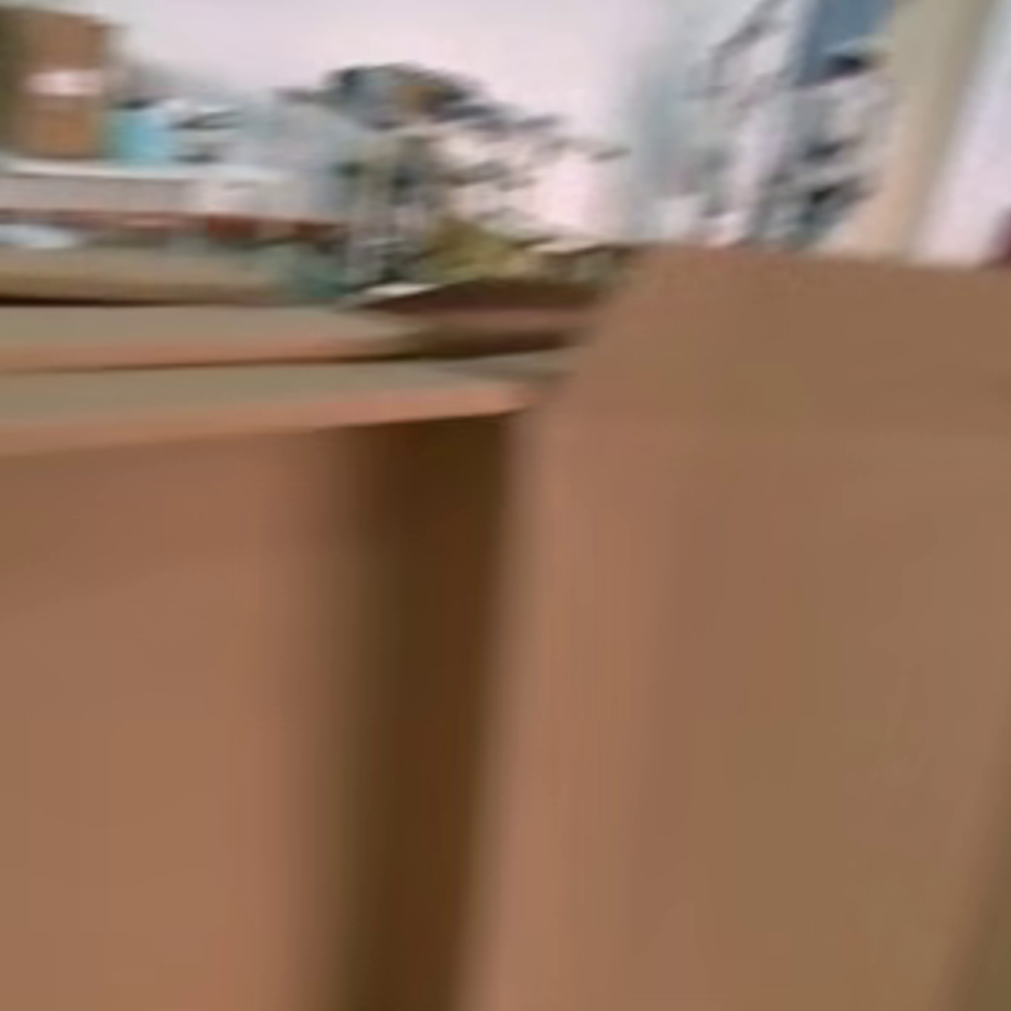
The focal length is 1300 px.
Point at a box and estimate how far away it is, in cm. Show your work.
Location: (18, 74)
Edge pixels: (10, 152), (18, 7)
Size in the image = √((18 − 10)² + (152 − 7)²) = 145 px
True size ≈ 27.3 cm
Depth = focal length × true size ÷ size in the image = 1300 × 27.3 ÷ 145 = 244.8 cm
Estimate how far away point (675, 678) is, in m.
0.384
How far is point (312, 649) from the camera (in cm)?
36.6
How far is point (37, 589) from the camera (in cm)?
30.5
